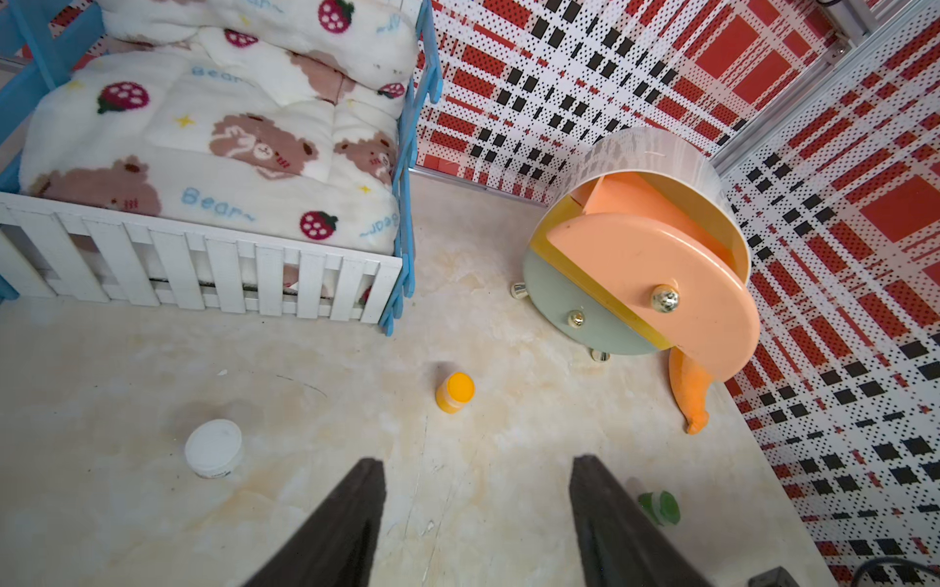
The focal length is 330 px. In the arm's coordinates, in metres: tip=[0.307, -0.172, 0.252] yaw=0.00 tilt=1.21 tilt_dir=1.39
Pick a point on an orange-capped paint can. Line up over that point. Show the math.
Orange-capped paint can: at (455, 392)
Where the gripper would land: (340, 547)
Gap right in the image ≈ 0.078 m
Gap up in the image ≈ 0.121 m
Image right, in the arm's axes = (cos(yaw), sin(yaw)) = (cos(0.00), sin(0.00)) = (1.000, 0.000)
Image up, in the arm's axes = (-sin(yaw), cos(yaw)) = (0.000, 1.000)
Move = gap right * image right + gap up * image up = 0.078 * (1.000, 0.000) + 0.121 * (0.000, 1.000) = (0.078, 0.121) m
New position = tip + move = (0.307, -0.172) + (0.078, 0.121) = (0.385, -0.051) m
Distance to move = sqrt(0.078^2 + 0.121^2) = 0.144 m
Already lined up (within 0.02 m)? 0.144 >= 0.02, so no
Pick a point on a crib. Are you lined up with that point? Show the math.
Crib: at (119, 288)
Where the gripper would land: (340, 547)
Gap right in the image ≈ -0.216 m
Gap up in the image ≈ 0.151 m
Image right, in the arm's axes = (cos(yaw), sin(yaw)) = (cos(0.00), sin(0.00)) = (1.000, 0.000)
Image up, in the arm's axes = (-sin(yaw), cos(yaw)) = (0.000, 1.000)
Move = gap right * image right + gap up * image up = -0.216 * (1.000, 0.000) + 0.151 * (0.000, 1.000) = (-0.216, 0.151) m
New position = tip + move = (0.307, -0.172) + (-0.216, 0.151) = (0.091, -0.021) m
Distance to move = sqrt((-0.216)^2 + 0.151^2) = 0.264 m
Lined up (within 0.02 m)? 0.264 >= 0.02, so no
